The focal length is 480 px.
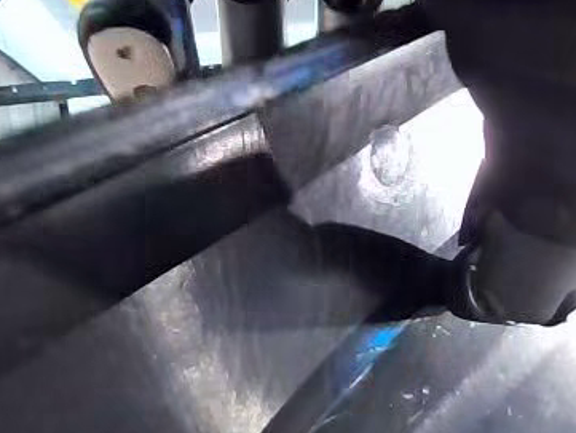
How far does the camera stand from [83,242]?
0.098 meters

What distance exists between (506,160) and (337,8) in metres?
0.055

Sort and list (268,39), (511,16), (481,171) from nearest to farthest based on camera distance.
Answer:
1. (511,16)
2. (481,171)
3. (268,39)

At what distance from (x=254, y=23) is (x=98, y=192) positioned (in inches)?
2.29

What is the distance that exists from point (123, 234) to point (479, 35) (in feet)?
0.247

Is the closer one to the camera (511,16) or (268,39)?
(511,16)

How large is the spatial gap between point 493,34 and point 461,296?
0.056 metres

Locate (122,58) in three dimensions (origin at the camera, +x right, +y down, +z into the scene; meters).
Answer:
(-0.037, -0.036, 0.114)

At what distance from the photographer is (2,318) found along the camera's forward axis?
9.3 centimetres

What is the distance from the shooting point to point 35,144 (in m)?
0.075

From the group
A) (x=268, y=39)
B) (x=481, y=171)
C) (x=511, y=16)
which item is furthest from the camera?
(x=268, y=39)

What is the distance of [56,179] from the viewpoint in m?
0.069

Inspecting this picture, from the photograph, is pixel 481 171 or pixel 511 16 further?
pixel 481 171

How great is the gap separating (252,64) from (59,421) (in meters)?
0.085

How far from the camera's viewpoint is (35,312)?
0.098 metres

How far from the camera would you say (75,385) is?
11.1 centimetres

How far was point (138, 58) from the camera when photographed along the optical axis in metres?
0.113

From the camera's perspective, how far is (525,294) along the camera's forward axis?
9.1 cm

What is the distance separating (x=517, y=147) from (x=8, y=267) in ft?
0.289

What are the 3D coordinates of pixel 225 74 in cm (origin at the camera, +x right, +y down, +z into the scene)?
(-1.1, -2.6, 9.0)

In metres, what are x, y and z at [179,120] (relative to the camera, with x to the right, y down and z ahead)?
(-0.018, -0.017, 0.085)

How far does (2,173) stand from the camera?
6.8 centimetres
